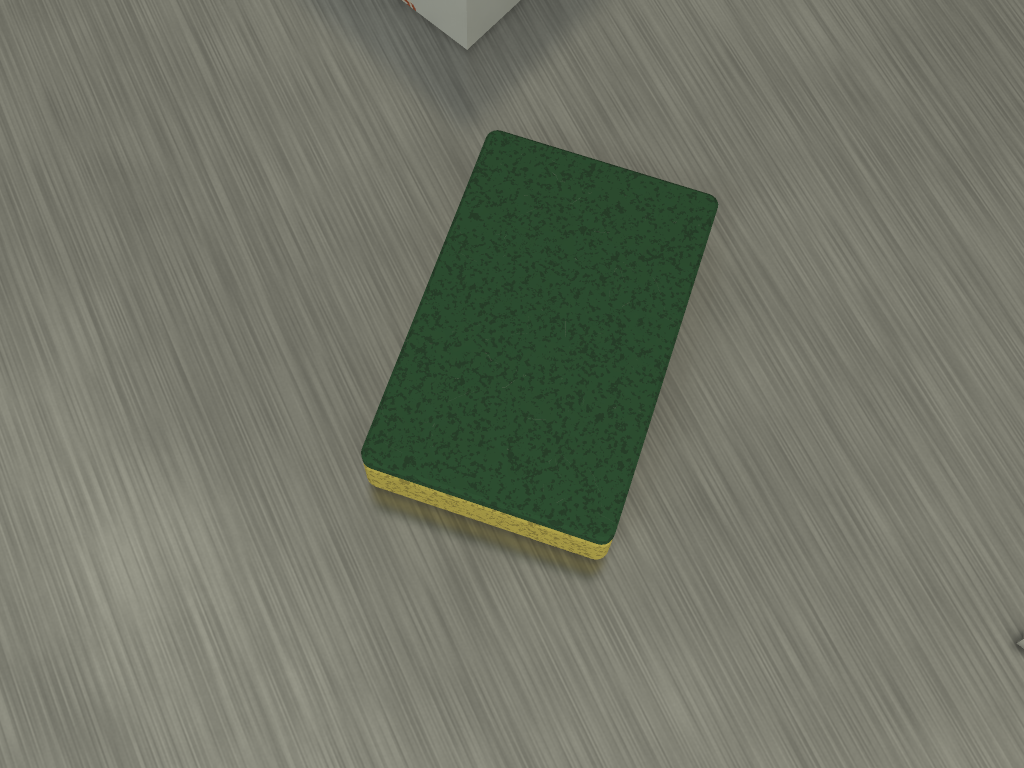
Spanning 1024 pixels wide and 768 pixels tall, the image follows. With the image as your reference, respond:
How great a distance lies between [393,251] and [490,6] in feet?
0.300

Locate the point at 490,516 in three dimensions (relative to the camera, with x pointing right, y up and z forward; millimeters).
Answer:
(-6, -38, 368)

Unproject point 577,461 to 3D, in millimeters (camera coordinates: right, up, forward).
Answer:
(18, -22, 361)

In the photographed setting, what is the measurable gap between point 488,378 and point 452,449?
0.078ft

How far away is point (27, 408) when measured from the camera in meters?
0.388

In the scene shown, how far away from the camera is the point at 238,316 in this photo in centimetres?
40.1

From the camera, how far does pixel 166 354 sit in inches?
15.57

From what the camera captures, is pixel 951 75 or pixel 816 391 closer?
pixel 816 391

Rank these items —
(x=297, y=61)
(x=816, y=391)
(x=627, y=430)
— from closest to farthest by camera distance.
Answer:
(x=627, y=430) < (x=816, y=391) < (x=297, y=61)

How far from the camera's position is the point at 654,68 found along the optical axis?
1.437 feet

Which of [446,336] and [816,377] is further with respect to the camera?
[816,377]

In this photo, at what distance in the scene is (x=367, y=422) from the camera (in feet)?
1.278

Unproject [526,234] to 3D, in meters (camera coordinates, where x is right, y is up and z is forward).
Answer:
(0.004, 0.045, 0.386)

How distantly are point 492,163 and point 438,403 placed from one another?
8.0 centimetres

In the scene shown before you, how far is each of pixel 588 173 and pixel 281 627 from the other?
6.42 inches

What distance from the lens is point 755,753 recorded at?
0.357 m

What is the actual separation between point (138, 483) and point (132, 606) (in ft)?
0.120

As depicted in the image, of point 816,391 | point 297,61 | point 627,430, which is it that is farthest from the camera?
point 297,61

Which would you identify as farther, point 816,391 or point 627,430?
point 816,391

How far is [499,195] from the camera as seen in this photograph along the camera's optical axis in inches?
15.38

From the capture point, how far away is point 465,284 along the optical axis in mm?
380

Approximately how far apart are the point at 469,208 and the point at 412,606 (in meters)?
0.120

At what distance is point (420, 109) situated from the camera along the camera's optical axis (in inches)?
16.92
